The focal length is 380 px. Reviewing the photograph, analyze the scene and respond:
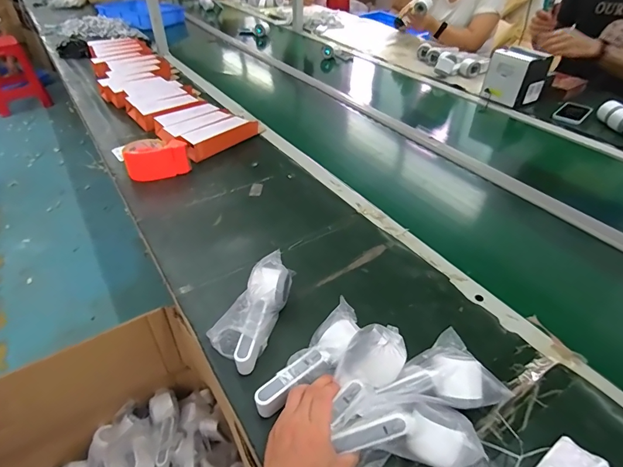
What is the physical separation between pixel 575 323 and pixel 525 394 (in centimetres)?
157.9

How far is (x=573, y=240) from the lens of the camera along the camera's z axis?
182.3 cm

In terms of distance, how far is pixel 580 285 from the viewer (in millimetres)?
1796

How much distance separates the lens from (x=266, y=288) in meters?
0.57

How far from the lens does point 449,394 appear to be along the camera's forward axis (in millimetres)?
459

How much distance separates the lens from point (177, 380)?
0.87 meters

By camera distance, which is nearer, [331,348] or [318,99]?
[331,348]

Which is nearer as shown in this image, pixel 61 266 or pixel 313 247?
pixel 313 247

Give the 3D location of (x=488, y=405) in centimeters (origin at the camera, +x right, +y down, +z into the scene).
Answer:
(21.7, 21.2, 48.4)

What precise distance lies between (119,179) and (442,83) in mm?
1132

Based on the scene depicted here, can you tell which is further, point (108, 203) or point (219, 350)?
point (108, 203)

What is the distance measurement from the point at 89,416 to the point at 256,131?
2.538 feet

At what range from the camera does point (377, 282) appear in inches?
25.90

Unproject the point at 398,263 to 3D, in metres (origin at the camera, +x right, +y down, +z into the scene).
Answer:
(0.154, 0.053, 0.690)

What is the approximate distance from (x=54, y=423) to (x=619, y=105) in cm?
159.4

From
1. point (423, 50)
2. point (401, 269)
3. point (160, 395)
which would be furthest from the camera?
point (423, 50)

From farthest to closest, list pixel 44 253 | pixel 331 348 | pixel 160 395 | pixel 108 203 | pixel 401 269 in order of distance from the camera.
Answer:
pixel 108 203 > pixel 44 253 > pixel 160 395 > pixel 401 269 > pixel 331 348

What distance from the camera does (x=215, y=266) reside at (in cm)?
69.4

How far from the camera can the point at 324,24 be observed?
6.231ft

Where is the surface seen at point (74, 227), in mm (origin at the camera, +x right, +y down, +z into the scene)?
(-1197, -31, 1895)

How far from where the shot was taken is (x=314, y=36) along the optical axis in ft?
6.09

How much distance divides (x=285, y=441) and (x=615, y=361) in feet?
5.75

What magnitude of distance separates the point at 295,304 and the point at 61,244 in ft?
5.39
